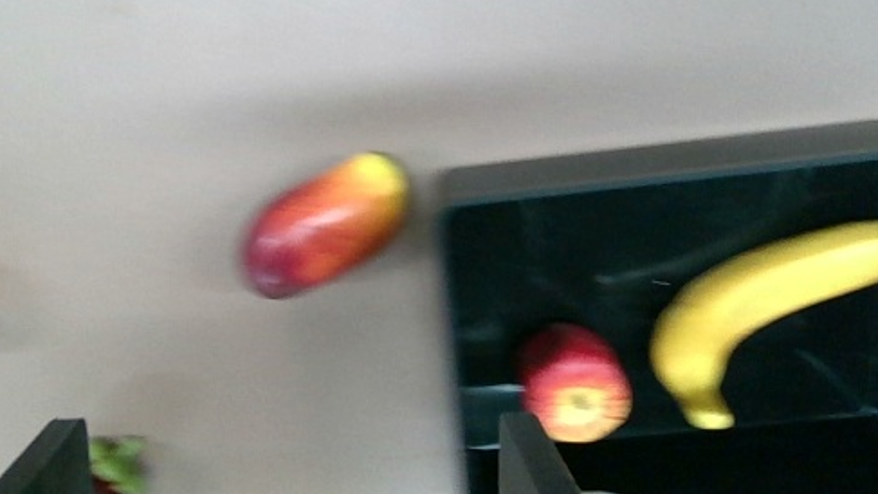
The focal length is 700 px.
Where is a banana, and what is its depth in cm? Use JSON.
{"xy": [788, 276], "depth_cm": 43.7}
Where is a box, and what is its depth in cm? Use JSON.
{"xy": [586, 240], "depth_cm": 48.3}
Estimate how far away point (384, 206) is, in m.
0.435
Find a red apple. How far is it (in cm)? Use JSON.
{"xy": [576, 381], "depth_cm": 44.4}
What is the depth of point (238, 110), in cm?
46.8
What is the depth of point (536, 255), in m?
0.487
